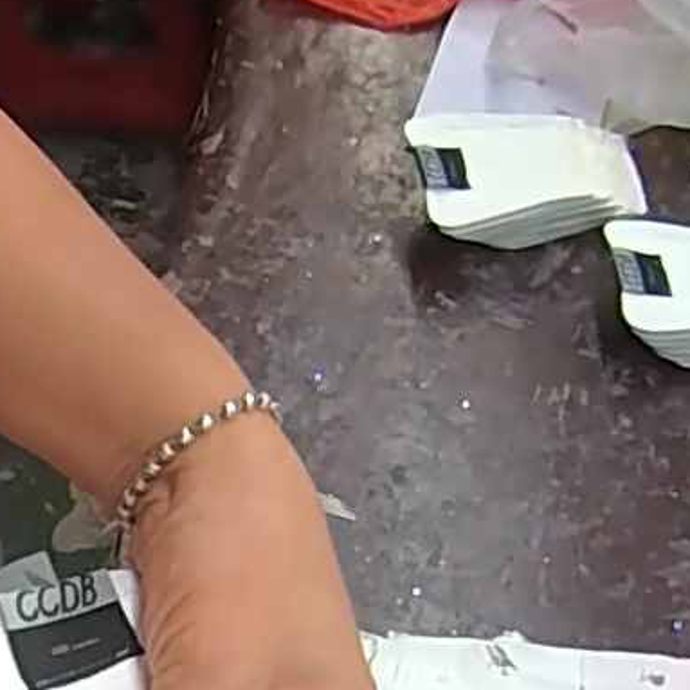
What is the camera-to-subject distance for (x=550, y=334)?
63.3cm

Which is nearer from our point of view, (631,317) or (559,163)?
(631,317)

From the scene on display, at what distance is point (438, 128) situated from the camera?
64.9 centimetres

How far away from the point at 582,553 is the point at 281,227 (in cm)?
28.4

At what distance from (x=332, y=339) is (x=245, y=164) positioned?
0.530ft

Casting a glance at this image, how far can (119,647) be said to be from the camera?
0.927 ft

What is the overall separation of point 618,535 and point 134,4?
1630mm

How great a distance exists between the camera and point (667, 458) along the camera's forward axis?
58.6cm

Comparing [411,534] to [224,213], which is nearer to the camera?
[411,534]

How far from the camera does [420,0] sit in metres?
0.789

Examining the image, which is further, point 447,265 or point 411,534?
point 447,265

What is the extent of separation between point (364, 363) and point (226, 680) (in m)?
0.376

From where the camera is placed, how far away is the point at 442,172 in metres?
0.635

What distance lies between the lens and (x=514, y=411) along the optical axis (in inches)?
23.67

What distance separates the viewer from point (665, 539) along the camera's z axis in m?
0.556

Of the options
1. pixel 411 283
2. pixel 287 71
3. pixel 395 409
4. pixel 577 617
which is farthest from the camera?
pixel 287 71

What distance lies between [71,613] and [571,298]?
44.3cm

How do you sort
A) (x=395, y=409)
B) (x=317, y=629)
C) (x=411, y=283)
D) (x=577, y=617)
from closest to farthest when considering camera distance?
1. (x=317, y=629)
2. (x=577, y=617)
3. (x=395, y=409)
4. (x=411, y=283)

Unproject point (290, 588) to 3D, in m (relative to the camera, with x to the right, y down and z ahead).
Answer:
(-0.014, 0.064, 0.265)

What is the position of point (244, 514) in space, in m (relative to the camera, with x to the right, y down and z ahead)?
(-0.027, 0.045, 0.268)

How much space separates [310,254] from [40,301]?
1.259ft

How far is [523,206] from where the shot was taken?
63.2 cm

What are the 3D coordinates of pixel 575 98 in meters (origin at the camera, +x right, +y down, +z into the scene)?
(0.161, -0.172, 0.717)
